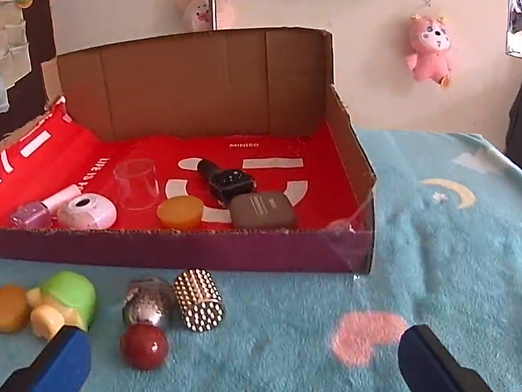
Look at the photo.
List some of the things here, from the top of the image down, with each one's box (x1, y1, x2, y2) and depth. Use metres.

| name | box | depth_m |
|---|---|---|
| clear plastic cup | [114, 159, 159, 210] | 0.311 |
| black smartwatch | [197, 159, 256, 206] | 0.319 |
| orange round object | [157, 195, 204, 230] | 0.291 |
| gold studded cylinder | [173, 269, 225, 332] | 0.204 |
| green and yellow toy | [26, 271, 96, 341] | 0.200 |
| silver round object | [122, 277, 177, 329] | 0.204 |
| dark red ball | [119, 323, 169, 371] | 0.183 |

